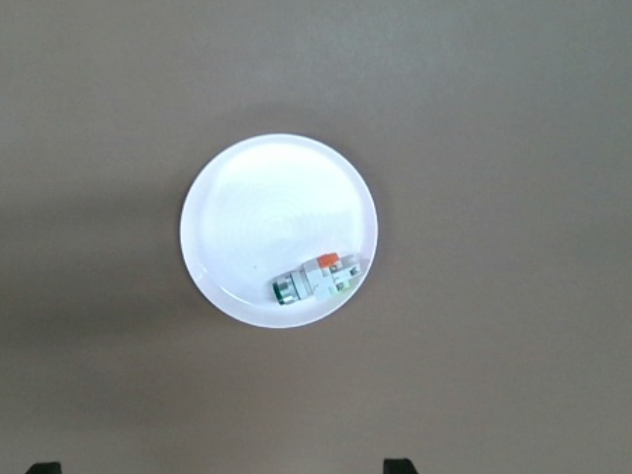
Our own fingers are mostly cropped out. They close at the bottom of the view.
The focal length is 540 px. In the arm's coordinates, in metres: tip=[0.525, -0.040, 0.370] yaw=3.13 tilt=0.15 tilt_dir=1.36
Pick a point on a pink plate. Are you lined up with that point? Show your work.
Pink plate: pixel (243, 229)
Spot straight below the gripper: (256, 233)
Error right in the image: about -0.012 m
Error up in the image: about 0.004 m
Image right, in the arm's axes = (cos(yaw), sin(yaw)) = (cos(3.13), sin(3.13)) = (-1.000, 0.012)
Image up, in the arm's axes = (-sin(yaw), cos(yaw)) = (-0.012, -1.000)
Move = error right * image right + error up * image up = -0.012 * (-1.000, 0.012) + 0.004 * (-0.012, -1.000) = (0.012, -0.004) m
Goal = tip + move = (0.525, -0.040) + (0.012, -0.004) = (0.537, -0.044) m
Length of the move = sqrt(0.012^2 + (-0.004)^2) = 0.013 m
Lined up (within 0.02 m)? 0.013 < 0.02, so yes
